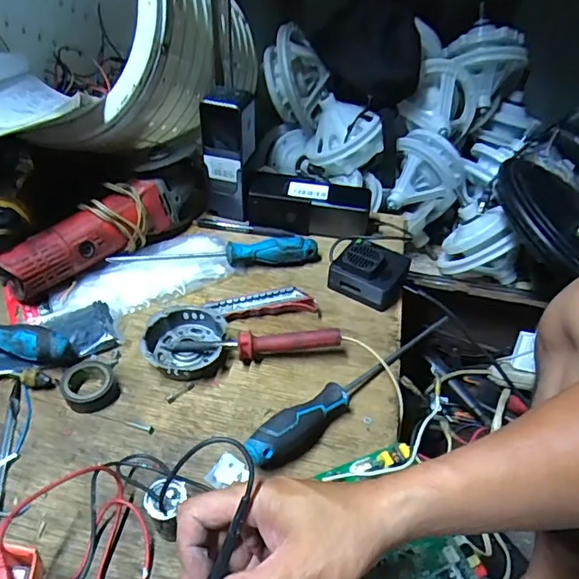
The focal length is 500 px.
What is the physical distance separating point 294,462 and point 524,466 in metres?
0.207

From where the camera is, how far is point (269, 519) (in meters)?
0.295

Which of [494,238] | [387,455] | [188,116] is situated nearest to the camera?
[387,455]

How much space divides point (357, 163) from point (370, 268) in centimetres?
33.7

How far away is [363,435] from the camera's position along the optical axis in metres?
0.473

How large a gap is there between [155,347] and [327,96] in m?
0.520

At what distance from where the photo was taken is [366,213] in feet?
2.156

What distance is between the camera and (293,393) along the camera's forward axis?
0.504 metres

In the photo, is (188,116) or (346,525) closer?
(346,525)

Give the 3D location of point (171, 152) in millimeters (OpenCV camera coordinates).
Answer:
(-149, -171, 652)

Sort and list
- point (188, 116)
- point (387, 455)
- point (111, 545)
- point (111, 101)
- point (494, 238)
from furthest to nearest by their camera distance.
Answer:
point (494, 238), point (188, 116), point (111, 101), point (387, 455), point (111, 545)

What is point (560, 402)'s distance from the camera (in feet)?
1.106

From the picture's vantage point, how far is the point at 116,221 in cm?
60.0

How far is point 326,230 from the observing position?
0.681 meters

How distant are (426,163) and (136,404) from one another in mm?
610

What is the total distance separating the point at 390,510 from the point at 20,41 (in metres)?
0.757

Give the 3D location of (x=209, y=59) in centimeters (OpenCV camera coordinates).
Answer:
(-10.0, -28.4, 65.4)

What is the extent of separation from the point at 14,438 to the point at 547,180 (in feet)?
2.482

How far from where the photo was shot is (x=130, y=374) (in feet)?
1.674

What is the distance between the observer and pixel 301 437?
435 mm

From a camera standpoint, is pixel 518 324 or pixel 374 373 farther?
pixel 518 324

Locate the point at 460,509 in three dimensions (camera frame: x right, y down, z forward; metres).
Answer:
(0.107, 0.138, 0.305)

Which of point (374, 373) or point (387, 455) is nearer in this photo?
point (387, 455)
